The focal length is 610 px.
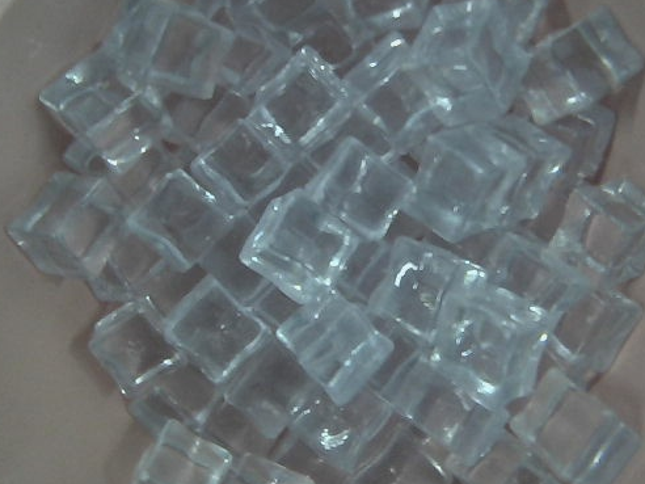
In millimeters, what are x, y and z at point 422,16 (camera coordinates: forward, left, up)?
(160, -27, 60)

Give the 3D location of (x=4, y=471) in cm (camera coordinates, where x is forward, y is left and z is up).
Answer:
(14.8, 7.5, -5.4)

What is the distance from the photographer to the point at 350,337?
6.65 inches

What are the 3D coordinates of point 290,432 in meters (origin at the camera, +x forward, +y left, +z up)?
(0.184, 0.009, -0.056)

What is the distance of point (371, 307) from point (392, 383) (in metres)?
0.023

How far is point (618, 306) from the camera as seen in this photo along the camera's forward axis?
17.3 centimetres

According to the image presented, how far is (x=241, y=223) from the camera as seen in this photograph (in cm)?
17.6

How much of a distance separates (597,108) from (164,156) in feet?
0.402

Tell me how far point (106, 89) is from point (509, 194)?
11.1cm

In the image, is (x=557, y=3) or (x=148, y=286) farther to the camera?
(x=148, y=286)

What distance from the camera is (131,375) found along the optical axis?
18.6cm

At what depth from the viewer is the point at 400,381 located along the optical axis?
170mm

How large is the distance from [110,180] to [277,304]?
5.8 centimetres

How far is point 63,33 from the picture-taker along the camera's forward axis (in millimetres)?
153

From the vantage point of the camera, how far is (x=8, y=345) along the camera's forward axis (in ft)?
0.533

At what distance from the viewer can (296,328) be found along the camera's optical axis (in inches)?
6.83

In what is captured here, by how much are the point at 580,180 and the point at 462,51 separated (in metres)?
0.058

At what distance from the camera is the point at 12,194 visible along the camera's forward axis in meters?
0.164

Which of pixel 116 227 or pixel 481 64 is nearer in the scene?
pixel 481 64

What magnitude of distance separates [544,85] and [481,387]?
82 millimetres
